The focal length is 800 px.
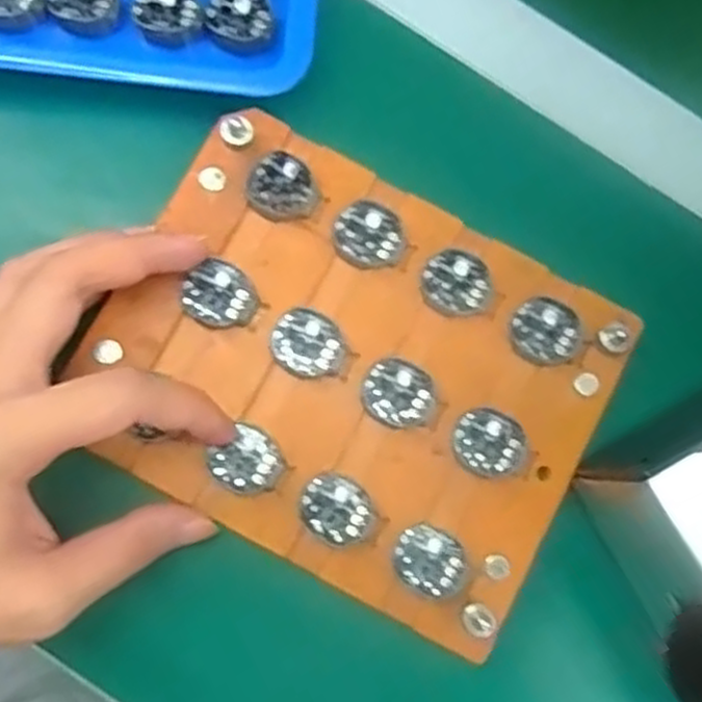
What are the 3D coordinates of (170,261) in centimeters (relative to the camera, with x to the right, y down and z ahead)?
(-6.6, -3.3, 28.9)

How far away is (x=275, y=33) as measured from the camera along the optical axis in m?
0.327

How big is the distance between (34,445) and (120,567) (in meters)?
0.058

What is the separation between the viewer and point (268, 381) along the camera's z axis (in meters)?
0.307

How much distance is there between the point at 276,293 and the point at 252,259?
0.016 meters

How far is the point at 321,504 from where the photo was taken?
0.975 ft

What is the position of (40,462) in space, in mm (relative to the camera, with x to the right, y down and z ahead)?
(-97, 35, 250)

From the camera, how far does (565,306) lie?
1.027 feet

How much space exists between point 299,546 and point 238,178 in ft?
0.474

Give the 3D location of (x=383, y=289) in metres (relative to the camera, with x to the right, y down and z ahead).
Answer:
(0.013, -0.024, 0.313)

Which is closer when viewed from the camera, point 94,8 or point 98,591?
point 98,591

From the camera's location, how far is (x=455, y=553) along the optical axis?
0.297 meters

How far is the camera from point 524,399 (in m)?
0.312

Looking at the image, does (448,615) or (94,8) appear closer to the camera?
(448,615)

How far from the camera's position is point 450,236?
0.318m

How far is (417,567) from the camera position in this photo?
29.6 cm

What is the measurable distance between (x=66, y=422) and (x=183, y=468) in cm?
6.0

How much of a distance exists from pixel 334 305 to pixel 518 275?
0.075 m

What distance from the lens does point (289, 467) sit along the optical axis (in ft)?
0.989

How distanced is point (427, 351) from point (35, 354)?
14.3cm
